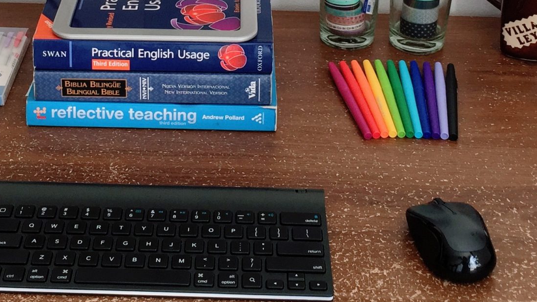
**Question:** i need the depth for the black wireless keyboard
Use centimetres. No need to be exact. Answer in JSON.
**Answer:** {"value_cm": 111}

